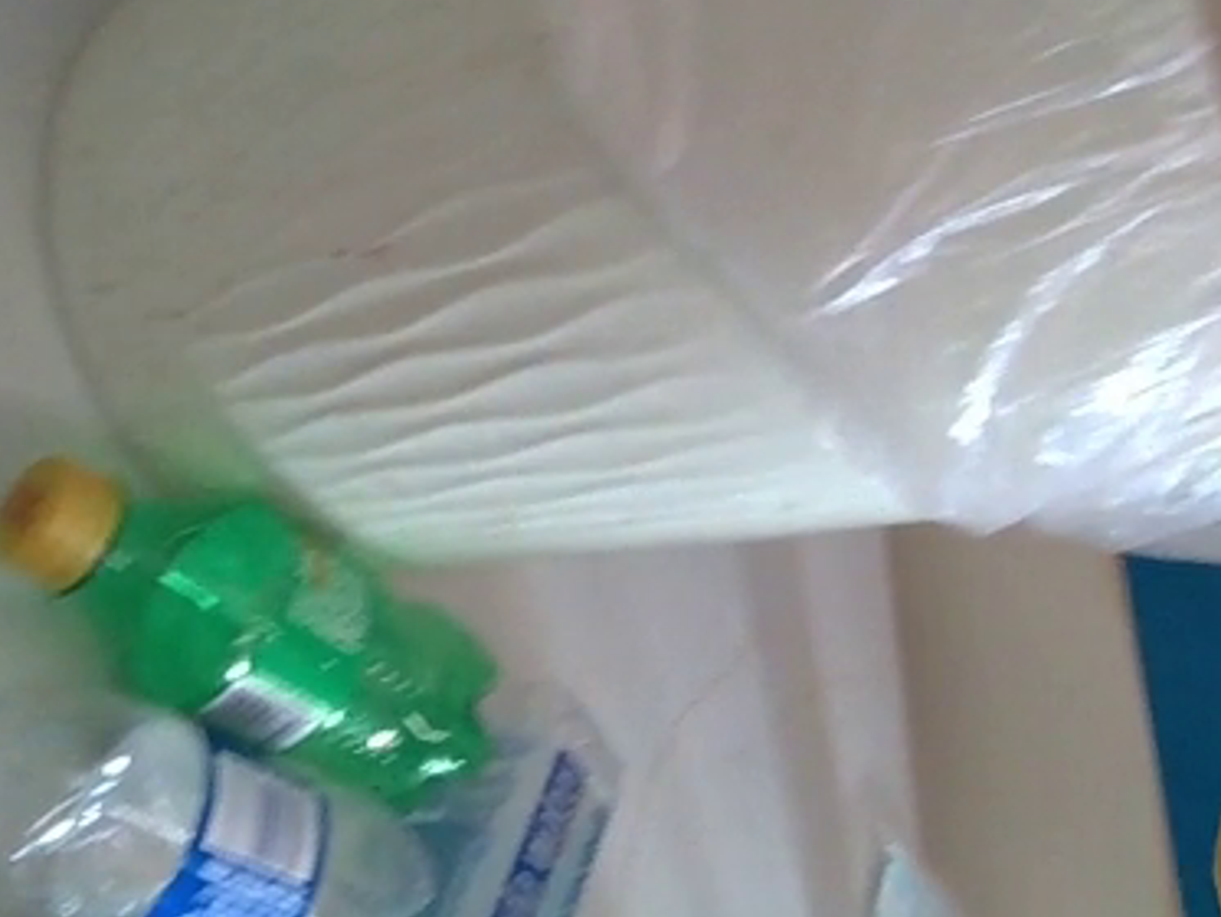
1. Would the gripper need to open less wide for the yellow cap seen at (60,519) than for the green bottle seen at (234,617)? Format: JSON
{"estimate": "yes"}
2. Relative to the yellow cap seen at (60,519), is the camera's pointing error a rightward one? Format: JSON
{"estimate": "yes"}
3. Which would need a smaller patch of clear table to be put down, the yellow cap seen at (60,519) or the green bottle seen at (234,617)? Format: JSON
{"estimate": "the yellow cap"}
